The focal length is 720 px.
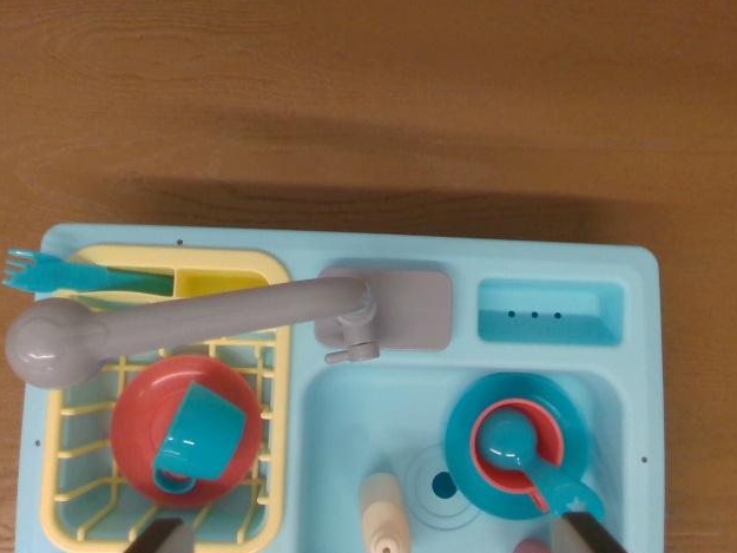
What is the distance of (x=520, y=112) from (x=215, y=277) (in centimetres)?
27.5

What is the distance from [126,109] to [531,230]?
1.077 feet

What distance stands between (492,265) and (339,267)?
9.7 cm

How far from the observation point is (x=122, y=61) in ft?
1.87

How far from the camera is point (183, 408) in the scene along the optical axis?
43.8 centimetres

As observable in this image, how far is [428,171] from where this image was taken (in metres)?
0.56

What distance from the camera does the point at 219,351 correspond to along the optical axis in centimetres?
50.0

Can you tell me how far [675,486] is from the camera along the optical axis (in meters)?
0.55

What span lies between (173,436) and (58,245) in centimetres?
13.9

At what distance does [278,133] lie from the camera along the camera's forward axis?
566mm

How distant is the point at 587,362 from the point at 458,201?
0.17 metres

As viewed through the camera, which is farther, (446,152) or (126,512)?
(446,152)

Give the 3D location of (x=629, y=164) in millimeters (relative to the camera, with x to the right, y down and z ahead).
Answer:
(206, -88, 571)

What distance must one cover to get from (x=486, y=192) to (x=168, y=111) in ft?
0.84

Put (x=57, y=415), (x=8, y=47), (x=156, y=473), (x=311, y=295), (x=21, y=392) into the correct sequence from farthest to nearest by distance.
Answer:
(x=8, y=47)
(x=21, y=392)
(x=156, y=473)
(x=57, y=415)
(x=311, y=295)

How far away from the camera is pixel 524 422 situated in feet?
1.56

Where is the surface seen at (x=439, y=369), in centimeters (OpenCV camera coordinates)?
(5.0, 6.6, 50.7)

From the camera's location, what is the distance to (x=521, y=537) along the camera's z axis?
50.0 centimetres

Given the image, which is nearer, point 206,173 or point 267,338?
point 267,338

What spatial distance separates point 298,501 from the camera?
444mm

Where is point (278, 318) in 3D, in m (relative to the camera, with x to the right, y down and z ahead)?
(-0.035, 0.017, 0.282)

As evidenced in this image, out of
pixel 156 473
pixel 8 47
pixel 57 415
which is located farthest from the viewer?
pixel 8 47

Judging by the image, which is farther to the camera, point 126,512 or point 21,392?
point 21,392
